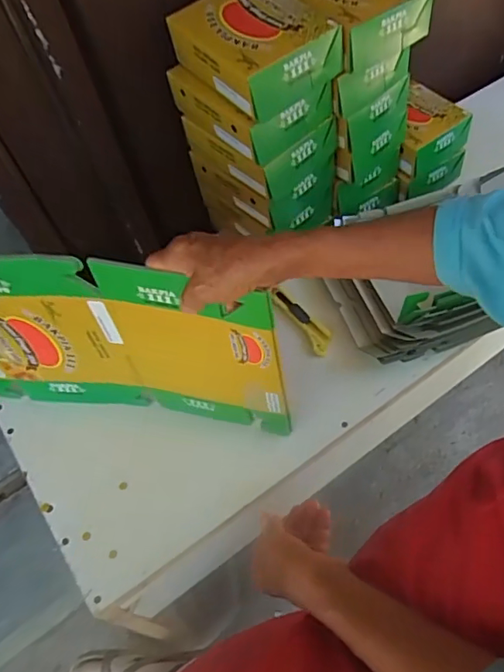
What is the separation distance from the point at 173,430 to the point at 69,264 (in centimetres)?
25.7

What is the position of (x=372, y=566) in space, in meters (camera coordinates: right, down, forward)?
(0.109, 0.206, 0.451)

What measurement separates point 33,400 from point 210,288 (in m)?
0.40

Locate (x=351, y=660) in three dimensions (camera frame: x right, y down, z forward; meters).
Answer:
(0.077, 0.247, 0.384)

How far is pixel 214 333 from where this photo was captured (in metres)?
0.55

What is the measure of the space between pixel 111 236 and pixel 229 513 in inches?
16.79

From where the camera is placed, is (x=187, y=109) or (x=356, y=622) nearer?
(x=356, y=622)

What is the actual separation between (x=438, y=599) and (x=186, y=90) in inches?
24.17

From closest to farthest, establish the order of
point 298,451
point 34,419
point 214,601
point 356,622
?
point 356,622, point 298,451, point 34,419, point 214,601

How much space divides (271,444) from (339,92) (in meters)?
0.43

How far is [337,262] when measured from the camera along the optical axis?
439 millimetres

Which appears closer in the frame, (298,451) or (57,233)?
(298,451)

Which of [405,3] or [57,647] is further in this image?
[57,647]

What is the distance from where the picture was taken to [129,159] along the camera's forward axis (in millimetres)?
721

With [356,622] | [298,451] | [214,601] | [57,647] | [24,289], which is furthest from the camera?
[57,647]

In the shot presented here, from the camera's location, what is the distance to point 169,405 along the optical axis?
0.70 metres

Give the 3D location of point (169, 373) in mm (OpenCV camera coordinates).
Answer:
(-90, 45, 631)

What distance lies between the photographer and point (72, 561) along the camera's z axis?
616mm

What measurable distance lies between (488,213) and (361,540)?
731mm

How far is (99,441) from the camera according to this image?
0.70 metres

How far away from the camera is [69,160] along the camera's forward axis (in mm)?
719

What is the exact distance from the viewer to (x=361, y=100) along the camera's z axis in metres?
0.67

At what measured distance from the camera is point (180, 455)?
67.5 cm
